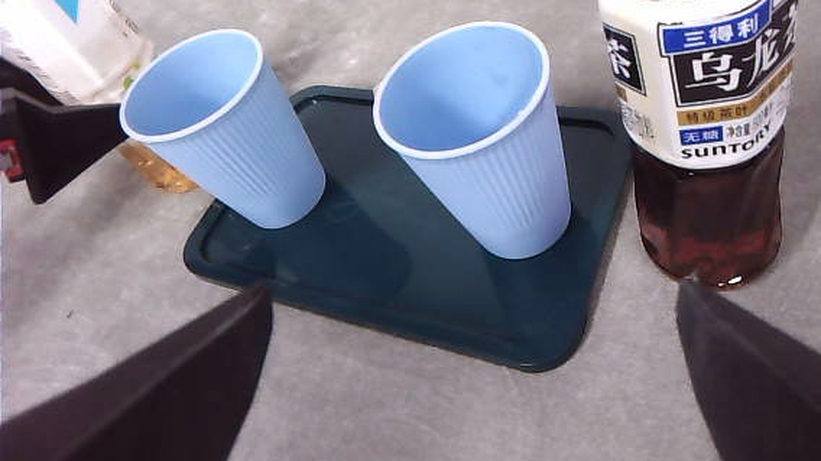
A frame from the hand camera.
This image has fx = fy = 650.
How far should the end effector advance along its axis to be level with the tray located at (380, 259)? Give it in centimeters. 22.2cm.
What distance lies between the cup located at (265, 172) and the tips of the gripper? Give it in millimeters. 275mm.
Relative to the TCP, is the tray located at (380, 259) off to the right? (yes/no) No.
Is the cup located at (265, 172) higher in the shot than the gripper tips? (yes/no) Yes.
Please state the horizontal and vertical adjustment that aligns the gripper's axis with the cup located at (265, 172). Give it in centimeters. 11.9cm to the left, 7.7cm down.
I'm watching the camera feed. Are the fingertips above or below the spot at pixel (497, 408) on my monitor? Above.
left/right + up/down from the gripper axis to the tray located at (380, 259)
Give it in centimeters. 5.4cm to the left, 12.5cm down.
